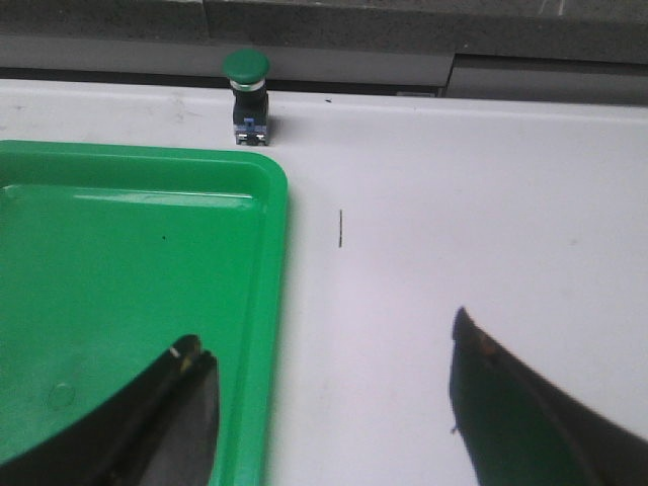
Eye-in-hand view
How should I move — left/right, up/down — so the gripper aims at the green button? Give it in centimeters. Reply in plain English. Answer: Correction is 6.5 centimeters to the left and 5.4 centimeters up.
How far must the end effector move forward until its tips are level with the green button? Give it in centimeters. Reply in plain English. Answer: I'd say 32.2 centimeters.
